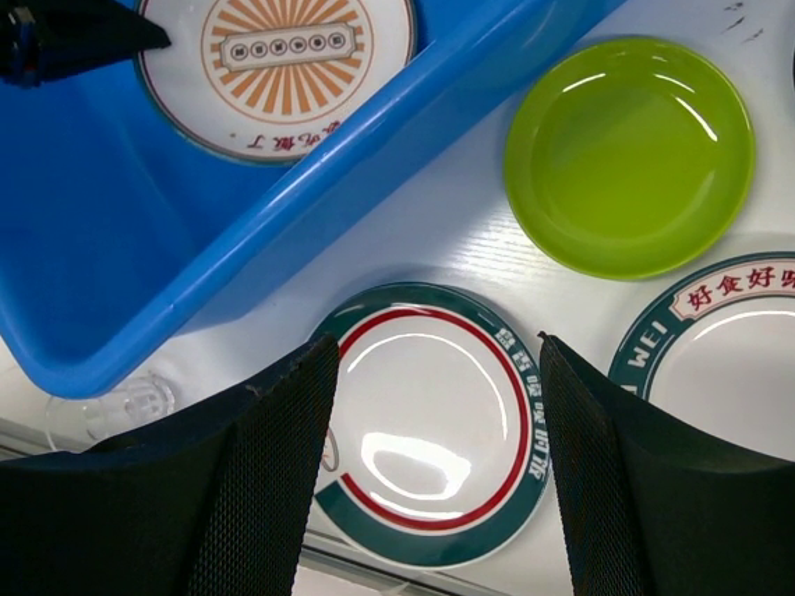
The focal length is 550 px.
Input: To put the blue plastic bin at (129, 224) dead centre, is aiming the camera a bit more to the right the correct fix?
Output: No.
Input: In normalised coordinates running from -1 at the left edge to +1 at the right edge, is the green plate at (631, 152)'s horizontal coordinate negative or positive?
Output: Positive.
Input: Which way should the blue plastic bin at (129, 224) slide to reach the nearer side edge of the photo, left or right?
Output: Left.
